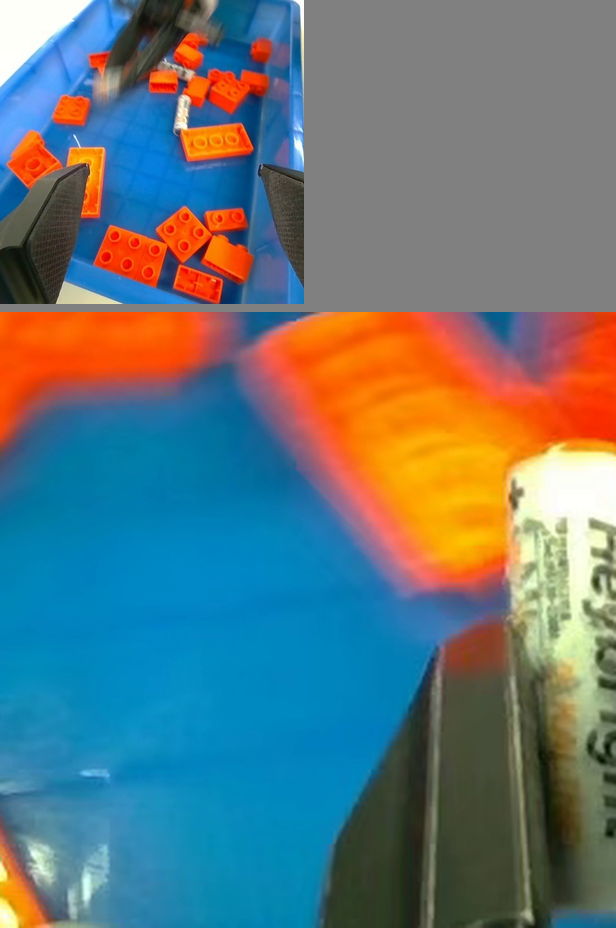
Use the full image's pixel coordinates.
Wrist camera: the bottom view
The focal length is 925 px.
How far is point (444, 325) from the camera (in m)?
0.186
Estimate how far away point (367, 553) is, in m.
0.159
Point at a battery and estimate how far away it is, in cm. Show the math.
Pixel: (575, 670)
Opposite edges: (565, 443), (588, 911)
Size in the image = sqrt((588 - 565)^2 + (911 - 443)^2) = 469 px
Physical size: about 4.8 cm
Distance = focal length * physical size / size in the image = 925 * 4.8 / 469 = 9.5 cm
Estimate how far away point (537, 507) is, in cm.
9.7
